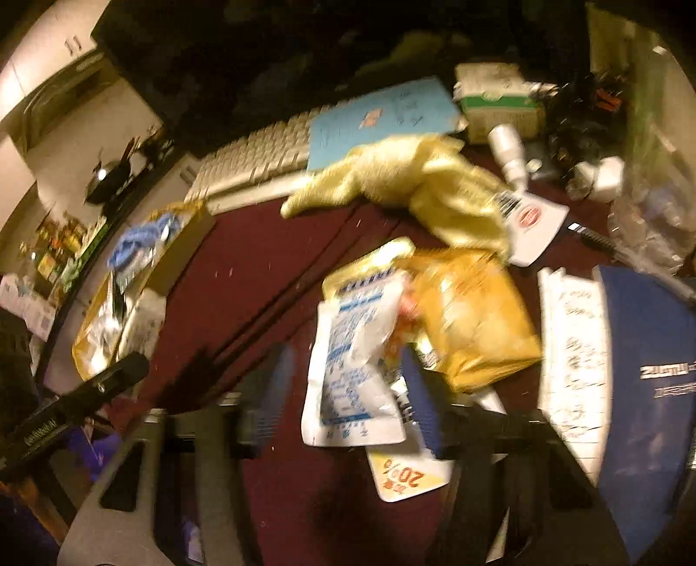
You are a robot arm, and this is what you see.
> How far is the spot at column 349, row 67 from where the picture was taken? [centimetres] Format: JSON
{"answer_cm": 27.2}
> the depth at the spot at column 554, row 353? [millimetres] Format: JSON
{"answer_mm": 101}
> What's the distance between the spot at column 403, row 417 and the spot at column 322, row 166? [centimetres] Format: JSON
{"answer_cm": 24.5}
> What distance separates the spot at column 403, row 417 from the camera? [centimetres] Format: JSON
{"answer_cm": 11.5}
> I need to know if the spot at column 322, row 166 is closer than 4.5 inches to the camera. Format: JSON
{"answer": false}
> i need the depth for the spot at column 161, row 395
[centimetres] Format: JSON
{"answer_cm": 19.0}
